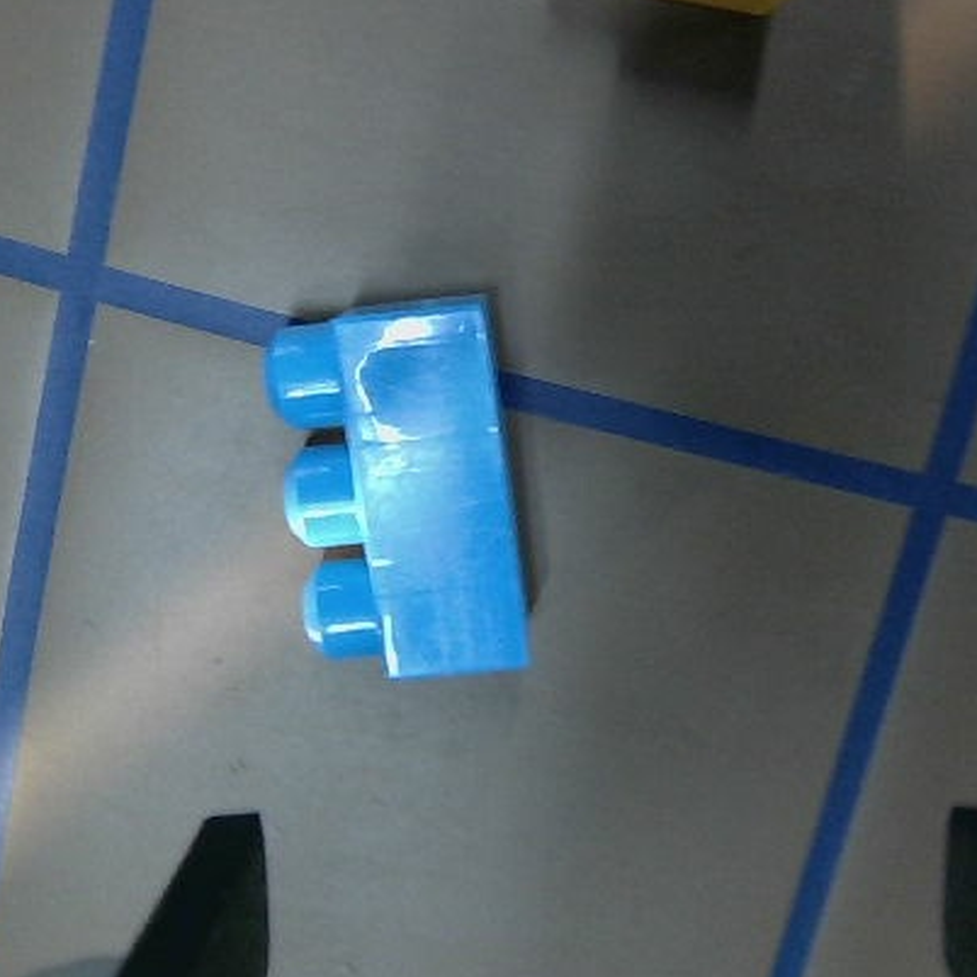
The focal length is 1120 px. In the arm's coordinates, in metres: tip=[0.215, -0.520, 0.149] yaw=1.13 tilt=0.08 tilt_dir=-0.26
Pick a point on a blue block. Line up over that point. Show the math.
Blue block: at (411, 487)
Going straight down, the gripper lands at: (561, 529)
Gap right in the picture ≈ -0.038 m
Gap up in the picture ≈ 0.020 m
Picture right, in the arm's axes = (cos(yaw), sin(yaw)) = (cos(1.13), sin(1.13)) = (0.427, 0.904)
Picture up, in the arm's axes = (-sin(yaw), cos(yaw)) = (-0.904, 0.427)
Move = gap right × picture right + gap up × picture up = -0.038 × (0.427, 0.904) + 0.020 × (-0.904, 0.427) = (-0.034, -0.026) m
Goal = tip + move = (0.215, -0.520) + (-0.034, -0.026) = (0.181, -0.546) m
Length of the move = √((-0.034)² + (-0.026)²) = 0.043 m
Lined up to begin with (within 0.02 m)? 0.043 ≥ 0.02, so no
